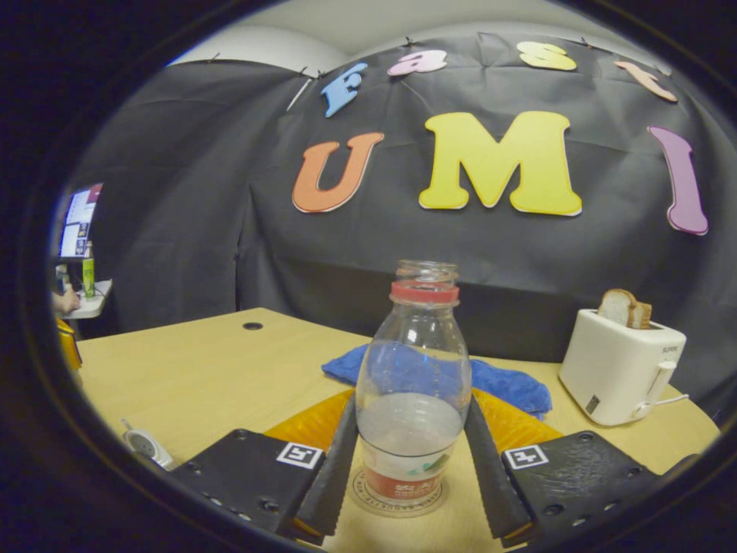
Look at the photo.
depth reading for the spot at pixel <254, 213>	98 cm
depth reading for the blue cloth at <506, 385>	29 cm
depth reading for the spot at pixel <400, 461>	9 cm
